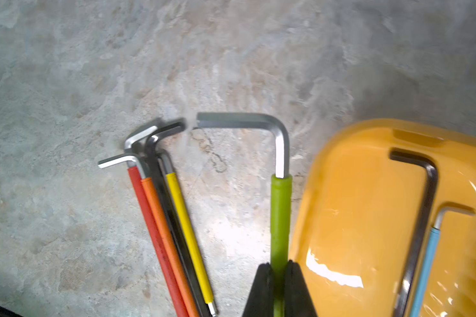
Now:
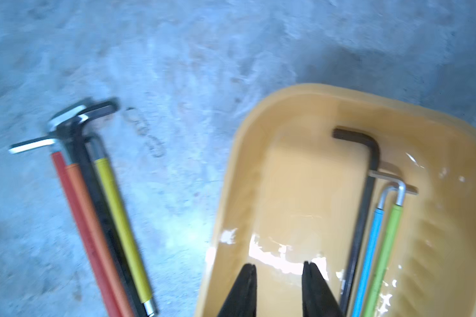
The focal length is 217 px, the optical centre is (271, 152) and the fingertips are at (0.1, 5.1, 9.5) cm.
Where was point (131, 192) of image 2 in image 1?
[195, 203]
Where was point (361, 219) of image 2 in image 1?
[417, 237]
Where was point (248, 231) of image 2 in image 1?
[306, 244]
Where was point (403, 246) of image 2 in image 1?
[459, 265]
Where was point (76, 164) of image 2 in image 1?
[149, 178]
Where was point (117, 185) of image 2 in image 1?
[184, 197]
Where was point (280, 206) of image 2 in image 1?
[336, 222]
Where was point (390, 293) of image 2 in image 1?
[445, 310]
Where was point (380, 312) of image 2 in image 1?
out of view
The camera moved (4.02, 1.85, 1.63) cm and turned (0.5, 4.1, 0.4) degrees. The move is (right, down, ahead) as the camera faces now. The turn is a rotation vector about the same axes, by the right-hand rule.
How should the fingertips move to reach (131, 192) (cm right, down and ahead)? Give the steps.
Same point in image 1: (195, 203)
Lens distortion: small
With the camera's turn undone = (195, 203) rotated by (-0.5, -4.1, -0.4) degrees = (177, 207)
Disparity in x = 177 − 131 = 46 px
Pixels from centre = 177 − 271 = -94 px
Depth = (focal length × move right − pixels from centre × move ahead) / disparity = (217 × 4.02 − (-94) × 1.63) / 46 = (872.34 − (-153.22)) / 46 = 1025.56 / 46 = 22.3 cm
Right of the camera ≈ -14.6 cm
Down from the camera ≈ 3.9 cm
From the fingertips = (right, down, depth) − fingertips = (-14.6, 3.9, 22.3) − (0.1, 5.1, 9.5) = (-14.7, -1.2, 12.8) cm
Between the fingers? no
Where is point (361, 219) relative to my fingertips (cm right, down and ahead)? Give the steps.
Same point in image 1: (417, 237)
Lens distortion: small
With the camera's turn undone = (417, 237) rotated by (-0.5, -4.1, -0.4) degrees = (396, 234)
Disparity in x = 396 − 361 = 35 px
Pixels from centre = 396 − 271 = 125 px
Depth = (focal length × move right − pixels from centre × move ahead) / disparity = (217 × 4.02 − 125 × 1.63) / 35 = (872.34 − 203.75) / 35 = 668.59 / 35 = 19.1 cm
Right of the camera ≈ 7.9 cm
Down from the camera ≈ 5.5 cm
From the fingertips = (right, down, depth) − fingertips = (7.9, 5.5, 19.1) − (0.1, 5.1, 9.5) = (7.8, 0.4, 9.6) cm
Between the fingers? no
